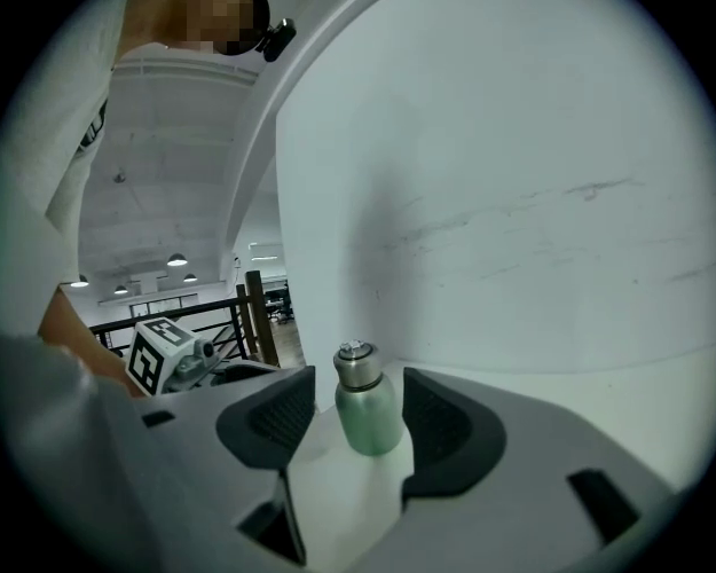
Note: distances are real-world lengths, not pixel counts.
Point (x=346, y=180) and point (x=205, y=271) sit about 6151 mm from each other.
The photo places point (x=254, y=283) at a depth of 1773 mm.
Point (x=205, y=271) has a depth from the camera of 4375 mm.
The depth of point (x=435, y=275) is 324 mm.
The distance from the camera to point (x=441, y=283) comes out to 318 mm.
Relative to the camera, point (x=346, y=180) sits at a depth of 453 mm.
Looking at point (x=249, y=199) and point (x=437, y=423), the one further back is point (x=249, y=199).
